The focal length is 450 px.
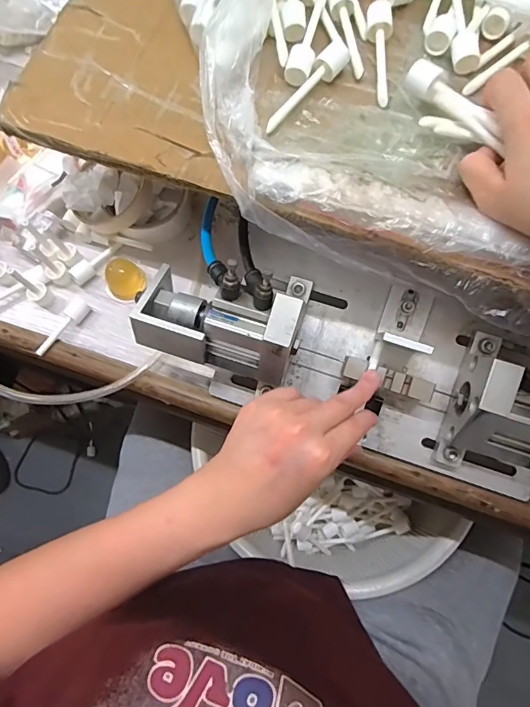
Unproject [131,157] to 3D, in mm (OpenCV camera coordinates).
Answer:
(-97, -142, 321)

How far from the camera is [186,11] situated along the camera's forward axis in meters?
0.338

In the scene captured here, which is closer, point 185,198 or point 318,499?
point 185,198

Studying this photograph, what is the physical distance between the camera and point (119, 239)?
458 millimetres

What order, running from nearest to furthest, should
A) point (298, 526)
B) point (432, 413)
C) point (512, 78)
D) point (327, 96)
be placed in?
point (512, 78) → point (327, 96) → point (432, 413) → point (298, 526)

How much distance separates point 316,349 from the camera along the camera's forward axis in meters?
0.391

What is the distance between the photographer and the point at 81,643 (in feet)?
0.851

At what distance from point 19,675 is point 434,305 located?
36.6 cm

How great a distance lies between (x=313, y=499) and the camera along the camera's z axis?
0.613 m

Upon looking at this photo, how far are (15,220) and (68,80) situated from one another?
154mm

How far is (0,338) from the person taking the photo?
17.15 inches

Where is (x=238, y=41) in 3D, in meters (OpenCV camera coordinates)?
(-0.019, -0.228, 0.322)

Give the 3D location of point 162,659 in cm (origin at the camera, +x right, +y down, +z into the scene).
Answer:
(-5.3, 15.8, 23.8)

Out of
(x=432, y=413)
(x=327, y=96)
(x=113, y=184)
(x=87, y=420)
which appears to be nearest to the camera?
(x=327, y=96)

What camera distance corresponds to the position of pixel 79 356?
1.409 feet

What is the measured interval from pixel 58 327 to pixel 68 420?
764mm

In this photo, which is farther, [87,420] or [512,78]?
[87,420]

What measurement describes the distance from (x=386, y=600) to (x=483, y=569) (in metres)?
0.132

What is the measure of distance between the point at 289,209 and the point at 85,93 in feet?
0.633

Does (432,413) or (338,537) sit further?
(338,537)

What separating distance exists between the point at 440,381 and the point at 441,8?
29.0 centimetres

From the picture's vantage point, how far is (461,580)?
0.541 m

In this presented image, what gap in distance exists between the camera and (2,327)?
0.444m
